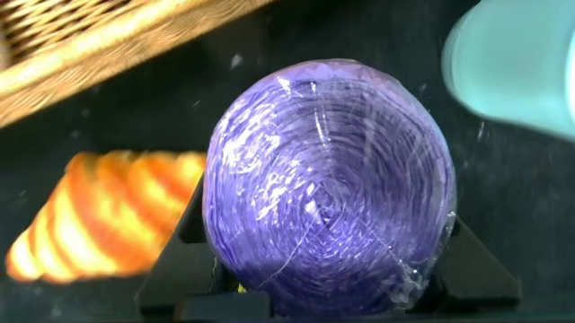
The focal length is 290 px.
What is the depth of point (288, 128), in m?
0.072
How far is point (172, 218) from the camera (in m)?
0.176
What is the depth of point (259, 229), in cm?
7.2
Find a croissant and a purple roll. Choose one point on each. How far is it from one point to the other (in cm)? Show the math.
Croissant: pixel (99, 215), depth ≈ 15.6 cm
Purple roll: pixel (328, 179), depth ≈ 7.0 cm
Gap across the image ≈ 11.3 cm
Depth gap = 15.6 − 7.0 = 8.6 cm
Total distance = √(gap across the image² + depth gap²) = √(11.3² + 8.6²) = 14.2 cm
